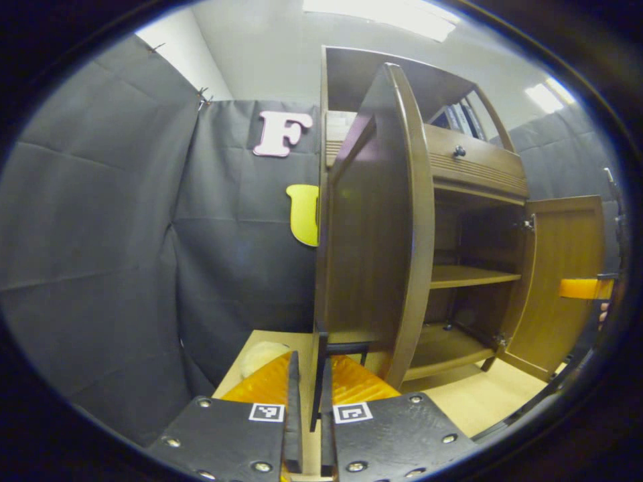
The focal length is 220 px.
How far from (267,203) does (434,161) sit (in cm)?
73.4

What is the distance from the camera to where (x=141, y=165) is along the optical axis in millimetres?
535

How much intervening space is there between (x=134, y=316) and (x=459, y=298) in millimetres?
1232

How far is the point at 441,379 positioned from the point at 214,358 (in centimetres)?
98.6

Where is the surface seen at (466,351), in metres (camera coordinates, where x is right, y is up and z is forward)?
(0.481, -0.400, 0.487)

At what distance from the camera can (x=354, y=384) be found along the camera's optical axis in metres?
0.088

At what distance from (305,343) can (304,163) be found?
94.6 centimetres

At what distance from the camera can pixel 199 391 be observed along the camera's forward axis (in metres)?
0.650

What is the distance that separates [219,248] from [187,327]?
0.461 metres

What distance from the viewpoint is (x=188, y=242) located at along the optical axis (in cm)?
81.0

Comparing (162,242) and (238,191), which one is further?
(238,191)

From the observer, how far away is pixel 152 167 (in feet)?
1.941

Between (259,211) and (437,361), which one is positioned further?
(259,211)

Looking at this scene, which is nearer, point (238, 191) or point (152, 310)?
point (152, 310)

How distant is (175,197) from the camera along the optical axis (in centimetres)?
75.9

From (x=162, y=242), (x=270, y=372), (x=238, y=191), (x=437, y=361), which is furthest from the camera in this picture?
(x=238, y=191)

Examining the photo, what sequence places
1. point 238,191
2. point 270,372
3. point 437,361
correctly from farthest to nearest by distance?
point 238,191 > point 437,361 > point 270,372

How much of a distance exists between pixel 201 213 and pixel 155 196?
24.5 centimetres

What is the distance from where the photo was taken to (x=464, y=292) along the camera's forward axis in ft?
2.312

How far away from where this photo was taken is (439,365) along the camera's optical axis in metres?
0.442

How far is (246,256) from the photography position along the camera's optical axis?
0.897m

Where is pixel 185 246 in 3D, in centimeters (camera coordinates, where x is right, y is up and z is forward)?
(-59.5, -2.7, 80.6)

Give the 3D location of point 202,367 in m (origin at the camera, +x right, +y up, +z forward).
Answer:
(-0.585, -0.728, 0.771)
